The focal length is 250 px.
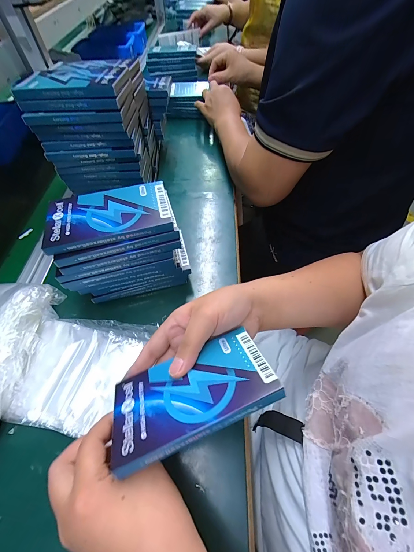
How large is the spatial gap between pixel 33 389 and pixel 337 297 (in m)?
0.356

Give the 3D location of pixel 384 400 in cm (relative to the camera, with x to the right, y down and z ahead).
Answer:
(13.0, 9.1, 18.4)

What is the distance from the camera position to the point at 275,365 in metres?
0.426

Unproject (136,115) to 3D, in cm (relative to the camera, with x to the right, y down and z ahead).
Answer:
(-11.2, -25.4, 39.6)

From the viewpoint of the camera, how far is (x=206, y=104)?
1.818ft

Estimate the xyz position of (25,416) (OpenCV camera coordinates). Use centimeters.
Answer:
(-19.7, 15.2, 27.2)

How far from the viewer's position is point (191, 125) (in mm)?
637

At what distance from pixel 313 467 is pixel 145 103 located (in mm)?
590

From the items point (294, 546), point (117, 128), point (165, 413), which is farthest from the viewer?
point (117, 128)

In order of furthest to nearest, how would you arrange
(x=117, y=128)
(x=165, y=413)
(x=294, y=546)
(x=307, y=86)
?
(x=117, y=128)
(x=307, y=86)
(x=294, y=546)
(x=165, y=413)

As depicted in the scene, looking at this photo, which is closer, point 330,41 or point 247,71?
point 330,41

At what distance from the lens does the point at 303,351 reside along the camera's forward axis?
1.450 ft

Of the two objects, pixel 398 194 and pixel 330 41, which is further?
pixel 398 194

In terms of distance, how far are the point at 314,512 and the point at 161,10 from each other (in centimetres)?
180.7

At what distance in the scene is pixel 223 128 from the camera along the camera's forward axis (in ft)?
1.684

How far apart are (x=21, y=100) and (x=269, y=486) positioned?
0.575 meters

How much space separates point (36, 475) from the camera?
249mm

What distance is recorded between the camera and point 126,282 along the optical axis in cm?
32.3

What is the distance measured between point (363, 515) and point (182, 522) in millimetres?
120

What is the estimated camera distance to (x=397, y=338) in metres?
0.195

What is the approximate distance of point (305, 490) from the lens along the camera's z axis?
0.815 ft

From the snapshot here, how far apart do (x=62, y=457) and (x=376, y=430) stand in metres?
0.243

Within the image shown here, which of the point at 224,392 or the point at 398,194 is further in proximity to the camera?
the point at 398,194
